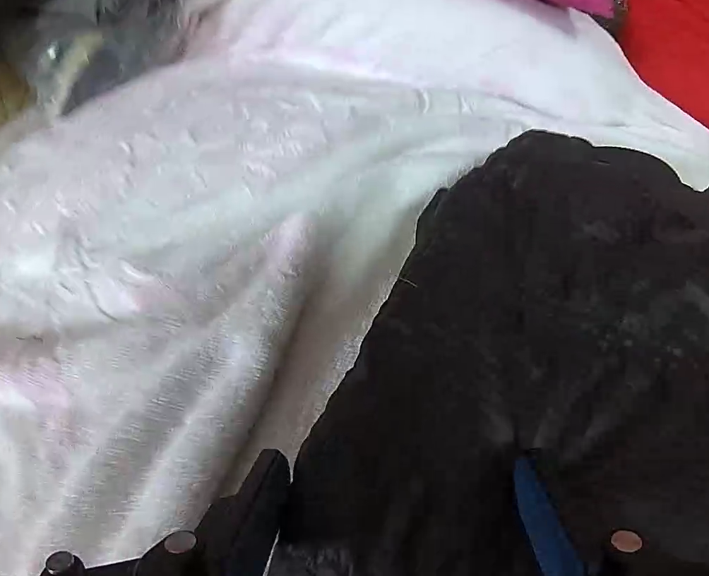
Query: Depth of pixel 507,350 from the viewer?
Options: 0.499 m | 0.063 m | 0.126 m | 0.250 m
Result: 0.126 m
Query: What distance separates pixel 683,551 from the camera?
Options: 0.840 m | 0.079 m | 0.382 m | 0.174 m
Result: 0.079 m
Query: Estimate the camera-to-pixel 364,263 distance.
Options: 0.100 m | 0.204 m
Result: 0.204 m
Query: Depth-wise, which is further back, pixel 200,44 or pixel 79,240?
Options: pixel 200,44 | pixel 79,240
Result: pixel 200,44
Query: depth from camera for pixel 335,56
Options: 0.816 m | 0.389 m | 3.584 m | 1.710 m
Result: 0.389 m
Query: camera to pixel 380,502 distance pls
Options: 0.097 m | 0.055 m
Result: 0.097 m
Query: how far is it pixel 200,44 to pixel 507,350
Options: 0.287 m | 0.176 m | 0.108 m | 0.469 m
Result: 0.469 m
